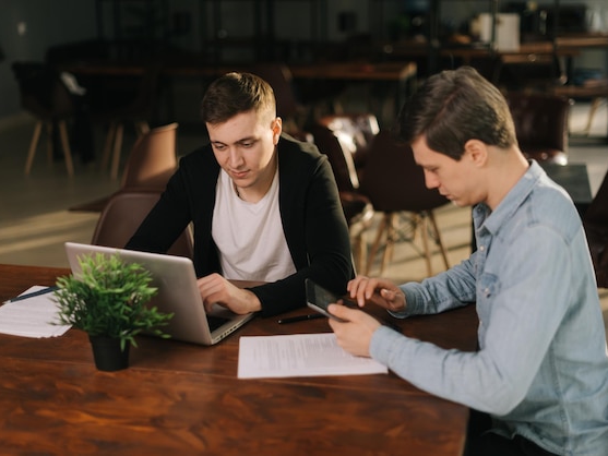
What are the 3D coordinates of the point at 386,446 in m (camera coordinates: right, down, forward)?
(0.15, 0.40, 1.64)

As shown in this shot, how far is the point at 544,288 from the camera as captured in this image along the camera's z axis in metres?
1.70

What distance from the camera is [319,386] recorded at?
6.21ft

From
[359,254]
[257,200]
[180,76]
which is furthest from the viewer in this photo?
[180,76]

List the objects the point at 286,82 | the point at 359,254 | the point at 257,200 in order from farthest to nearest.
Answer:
the point at 286,82
the point at 359,254
the point at 257,200

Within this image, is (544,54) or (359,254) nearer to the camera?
(359,254)

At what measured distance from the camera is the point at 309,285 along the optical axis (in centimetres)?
211

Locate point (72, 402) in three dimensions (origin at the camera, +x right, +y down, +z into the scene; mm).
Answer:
(-477, 359, 1867)

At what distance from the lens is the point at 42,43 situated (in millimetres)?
11991

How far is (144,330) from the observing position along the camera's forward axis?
2.09m

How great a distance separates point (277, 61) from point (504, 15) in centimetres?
368

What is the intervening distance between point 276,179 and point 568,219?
1.23m

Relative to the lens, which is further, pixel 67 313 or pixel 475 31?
pixel 475 31

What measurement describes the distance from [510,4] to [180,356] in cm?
1184

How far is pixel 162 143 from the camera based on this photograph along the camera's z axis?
17.2 ft

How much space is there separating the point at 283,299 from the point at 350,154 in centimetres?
321

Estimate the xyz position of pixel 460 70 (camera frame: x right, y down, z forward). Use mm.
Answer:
(318, -322, 1836)

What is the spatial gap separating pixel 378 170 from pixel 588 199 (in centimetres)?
114

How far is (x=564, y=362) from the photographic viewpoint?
6.06 ft

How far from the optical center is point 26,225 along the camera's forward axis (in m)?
6.74

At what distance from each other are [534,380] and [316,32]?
12136 mm

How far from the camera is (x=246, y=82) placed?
2.65 m

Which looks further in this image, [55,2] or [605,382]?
[55,2]
